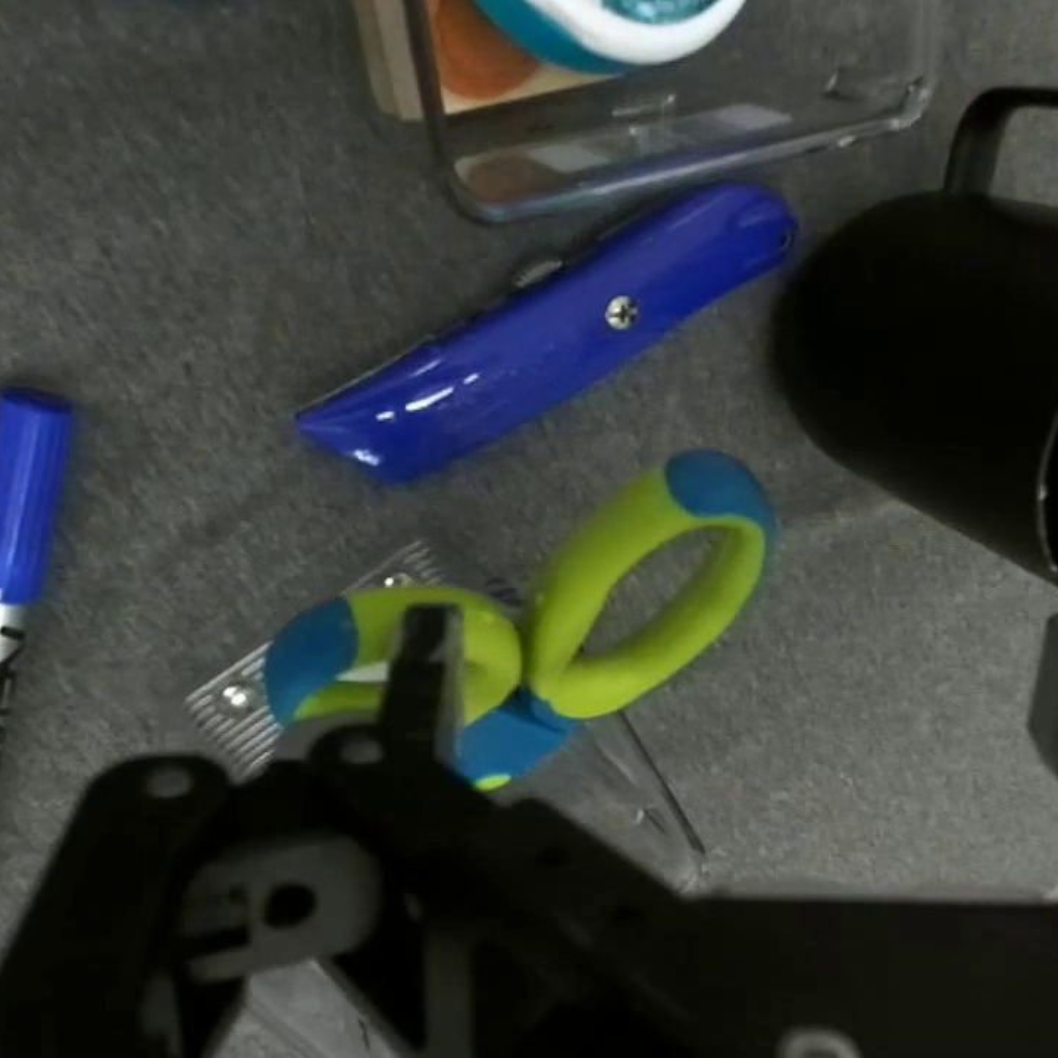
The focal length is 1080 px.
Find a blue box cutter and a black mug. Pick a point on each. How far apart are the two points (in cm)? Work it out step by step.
Blue box cutter: at (560, 347), depth ≈ 26.6 cm
Black mug: at (942, 338), depth ≈ 25.0 cm
Difference in the image plane ≈ 8.9 cm
Depth difference = 26.6 − 25.0 = 1.6 cm
Straight-line distance = √(difference in the image plane² + depth difference²) = √(8.9² + 1.6²) = 9.0 cm
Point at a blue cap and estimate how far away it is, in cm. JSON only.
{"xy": [18, 500], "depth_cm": 22.7}
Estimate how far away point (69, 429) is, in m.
0.230
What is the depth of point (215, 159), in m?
0.230
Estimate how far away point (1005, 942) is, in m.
0.091
